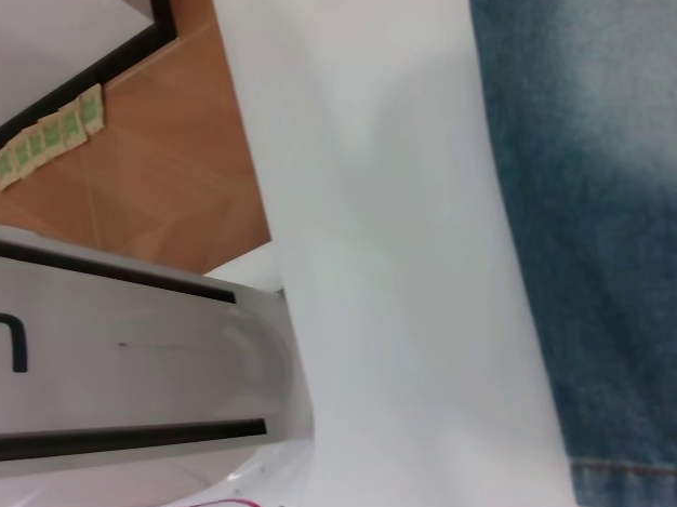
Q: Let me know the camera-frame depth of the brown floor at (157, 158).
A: 140 cm
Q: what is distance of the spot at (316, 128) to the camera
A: 33 cm
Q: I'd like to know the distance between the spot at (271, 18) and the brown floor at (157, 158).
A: 110 cm
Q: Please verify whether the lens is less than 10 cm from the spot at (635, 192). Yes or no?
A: no
